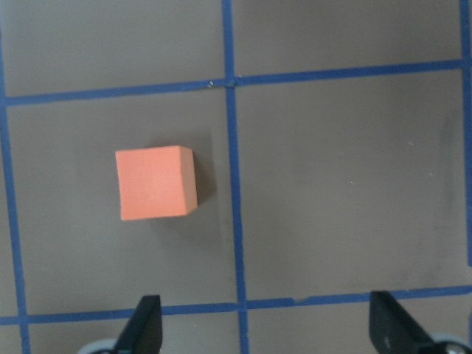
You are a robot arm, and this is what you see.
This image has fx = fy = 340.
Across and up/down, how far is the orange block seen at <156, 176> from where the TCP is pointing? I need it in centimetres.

8.4 cm to the left, then 4.4 cm up.

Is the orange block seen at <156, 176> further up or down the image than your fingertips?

Up.

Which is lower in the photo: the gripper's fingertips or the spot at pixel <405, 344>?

The spot at pixel <405, 344>.

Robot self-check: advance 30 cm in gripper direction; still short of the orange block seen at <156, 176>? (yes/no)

No.

